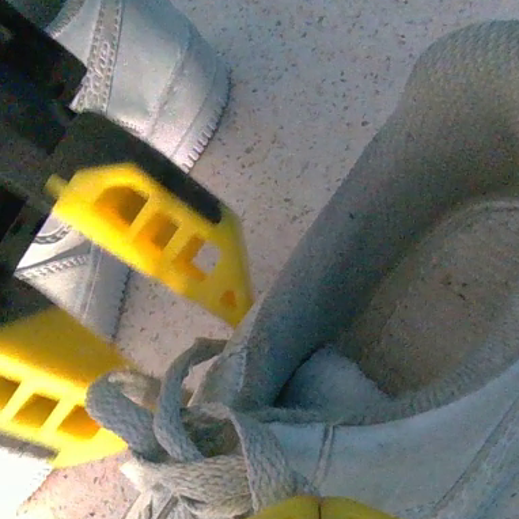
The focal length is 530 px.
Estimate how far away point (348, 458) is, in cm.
11.0
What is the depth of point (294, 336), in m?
0.136
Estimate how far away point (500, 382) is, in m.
0.111
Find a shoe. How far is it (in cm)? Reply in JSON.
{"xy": [431, 329], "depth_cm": 18.7}
